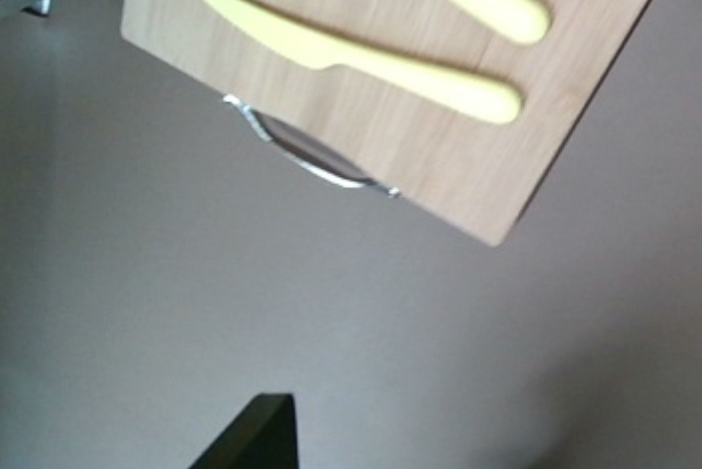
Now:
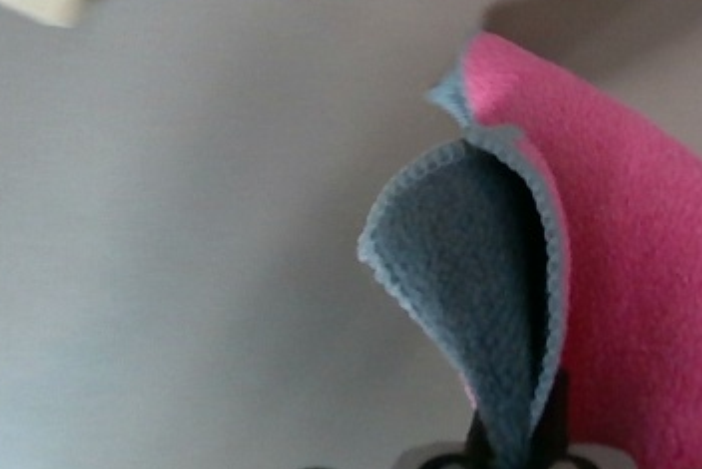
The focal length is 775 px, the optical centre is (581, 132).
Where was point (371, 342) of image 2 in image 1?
[658, 468]
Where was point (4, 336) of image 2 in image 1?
[406, 428]
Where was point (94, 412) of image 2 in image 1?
out of view
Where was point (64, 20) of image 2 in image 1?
[499, 241]
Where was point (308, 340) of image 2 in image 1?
[611, 460]
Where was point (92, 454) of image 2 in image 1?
out of view
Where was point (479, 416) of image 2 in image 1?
on the gripper
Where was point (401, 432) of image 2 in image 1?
out of view
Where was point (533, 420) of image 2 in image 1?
on the gripper
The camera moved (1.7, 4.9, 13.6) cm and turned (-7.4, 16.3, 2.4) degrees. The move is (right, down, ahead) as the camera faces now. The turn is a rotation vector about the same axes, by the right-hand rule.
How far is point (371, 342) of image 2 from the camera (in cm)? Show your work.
Same point in image 1: (658, 468)
Lens distortion: small
Corrected for the turn = (658, 468) rotated by (7.4, -16.3, -2.4) degrees = (449, 358)
Disparity in x = 449 - 371 = 78 px
Pixels from centre = 449 - 581 = -132 px
Depth = (focal length · move right - pixels from centre · move ahead) / disparity = (775 · 1.7 - (-132) · 13.6) / 78 = (1317.5 - (-1795.2)) / 78 = 3112.7 / 78 = 39.9 cm
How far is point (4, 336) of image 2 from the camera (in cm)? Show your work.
Same point in image 1: (406, 428)
Lens distortion: too large to triangulate
Depth by eye ≈ 38.1 cm
